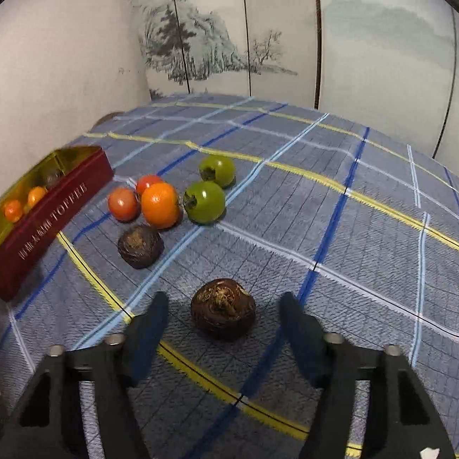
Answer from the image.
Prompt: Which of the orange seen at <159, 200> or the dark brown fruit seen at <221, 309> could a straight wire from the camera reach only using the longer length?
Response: The orange.

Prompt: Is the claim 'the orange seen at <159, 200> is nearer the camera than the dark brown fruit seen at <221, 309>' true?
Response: No.

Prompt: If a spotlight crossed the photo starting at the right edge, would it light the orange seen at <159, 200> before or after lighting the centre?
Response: After.

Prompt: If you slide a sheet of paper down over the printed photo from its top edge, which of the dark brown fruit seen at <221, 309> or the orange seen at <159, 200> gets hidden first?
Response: The orange.

